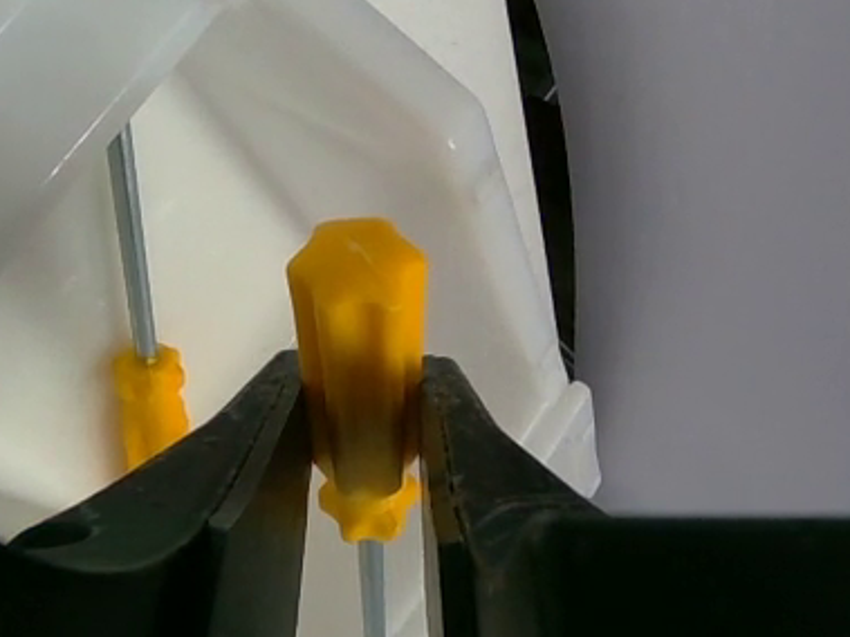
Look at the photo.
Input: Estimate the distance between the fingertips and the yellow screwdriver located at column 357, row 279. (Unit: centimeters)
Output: ~4.5 cm.
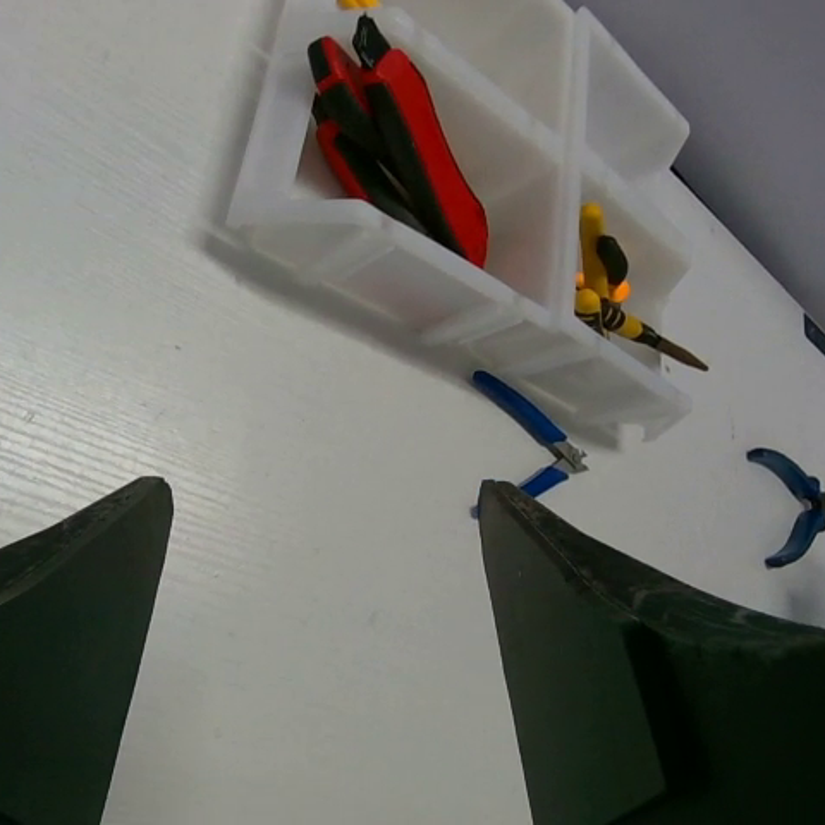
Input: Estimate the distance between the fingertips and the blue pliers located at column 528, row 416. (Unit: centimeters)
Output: ~32.5 cm.
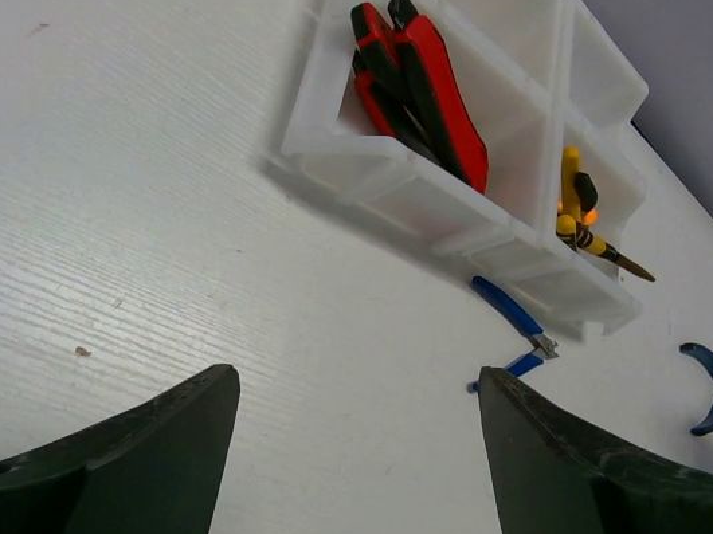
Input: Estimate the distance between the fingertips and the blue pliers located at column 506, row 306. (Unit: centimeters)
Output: ~31.3 cm.
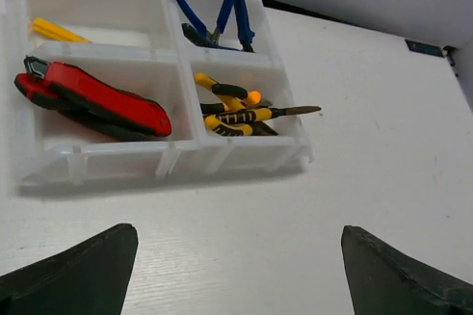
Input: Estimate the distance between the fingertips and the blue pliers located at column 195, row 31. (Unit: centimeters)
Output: ~38.6 cm.
